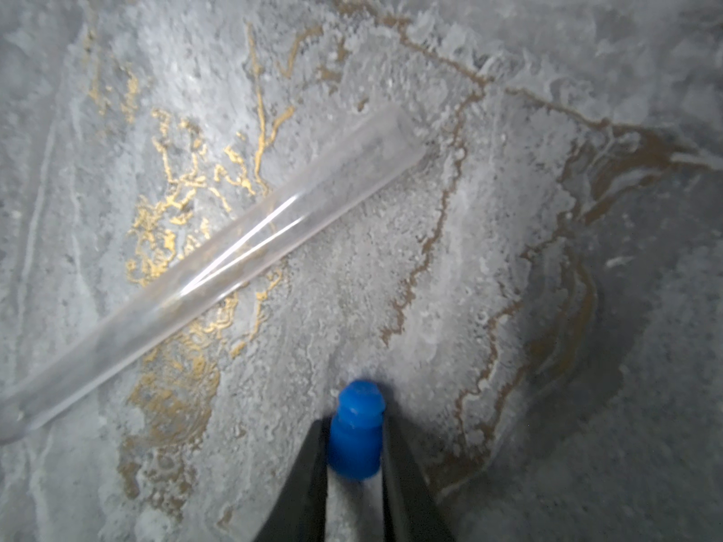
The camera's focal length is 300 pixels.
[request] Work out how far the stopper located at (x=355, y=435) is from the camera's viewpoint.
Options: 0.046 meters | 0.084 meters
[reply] 0.084 meters
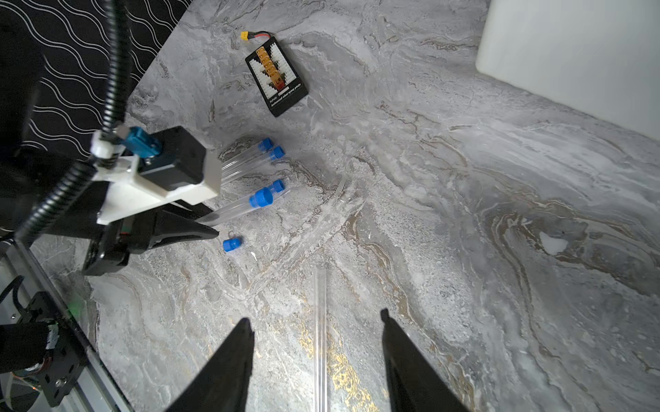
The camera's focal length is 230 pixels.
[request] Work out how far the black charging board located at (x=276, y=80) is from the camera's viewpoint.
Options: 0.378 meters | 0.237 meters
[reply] 0.378 meters
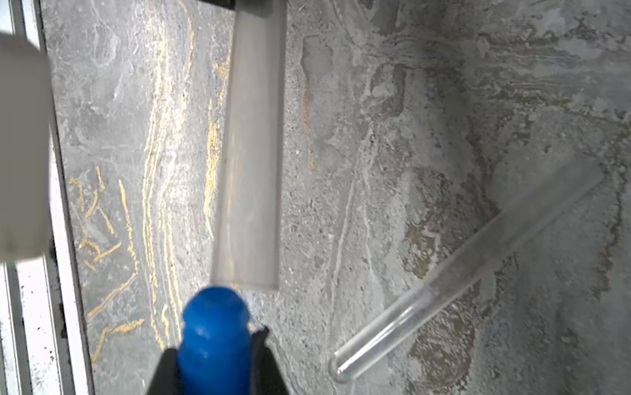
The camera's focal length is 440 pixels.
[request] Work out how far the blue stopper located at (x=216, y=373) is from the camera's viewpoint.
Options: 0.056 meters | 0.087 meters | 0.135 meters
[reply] 0.087 meters
